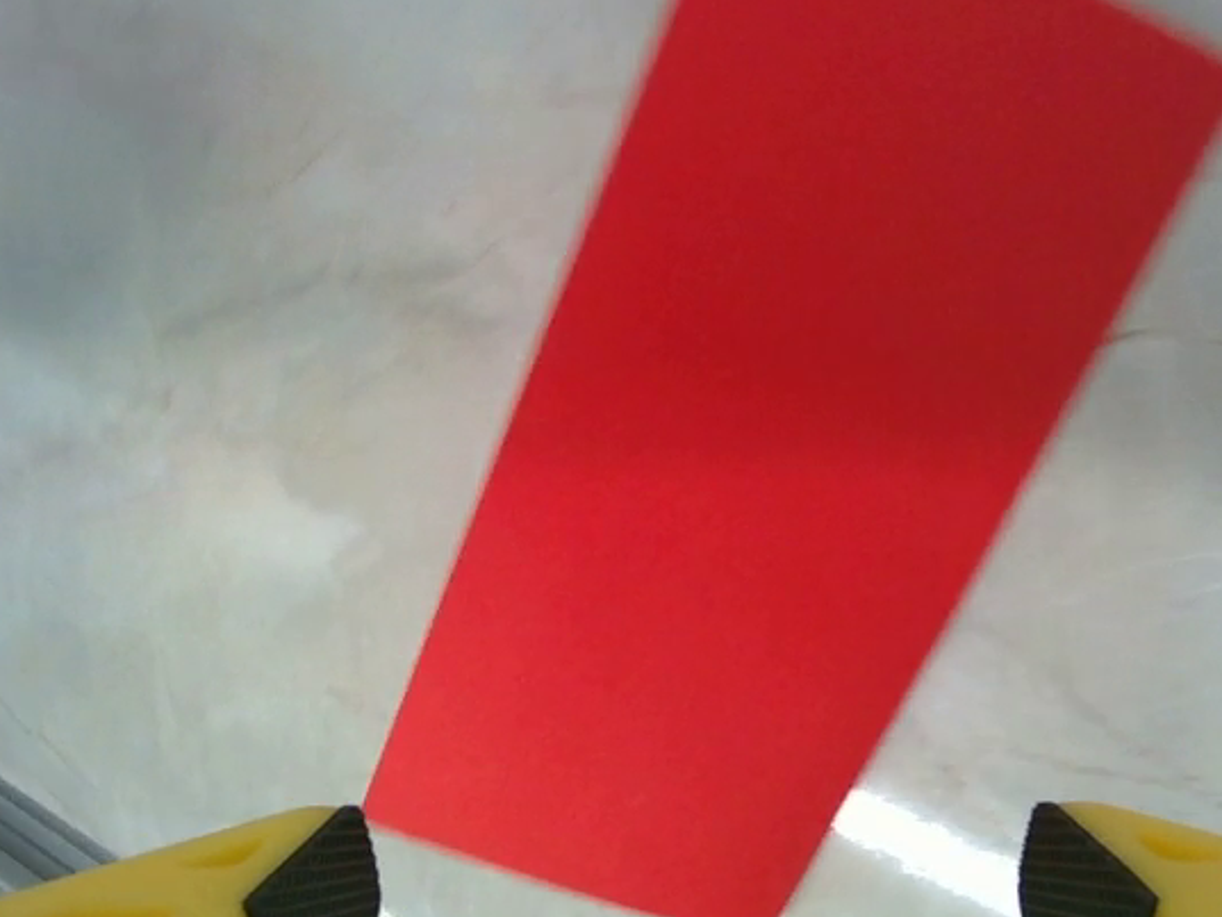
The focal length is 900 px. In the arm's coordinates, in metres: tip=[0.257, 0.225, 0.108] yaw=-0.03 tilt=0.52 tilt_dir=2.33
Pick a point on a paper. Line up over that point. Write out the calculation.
Paper: pixel (808, 442)
Where the gripper would land: (879, 635)
Error right in the image ≈ -0.015 m
Error up in the image ≈ 0.040 m
Image right, in the arm's axes = (cos(yaw), sin(yaw)) = (cos(-0.03), sin(-0.03)) = (1.000, -0.030)
Image up, in the arm's axes = (-sin(yaw), cos(yaw)) = (0.030, 1.000)
Move = error right × image right + error up × image up = -0.015 × (1.000, -0.030) + 0.040 × (0.030, 1.000) = (-0.014, 0.040) m
Goal = tip + move = (0.257, 0.225) + (-0.014, 0.040) = (0.243, 0.265) m
Length of the move = √((-0.014)² + 0.040²) = 0.042 m
Lined up already (within 0.02 m)? 0.042 ≥ 0.02, so no
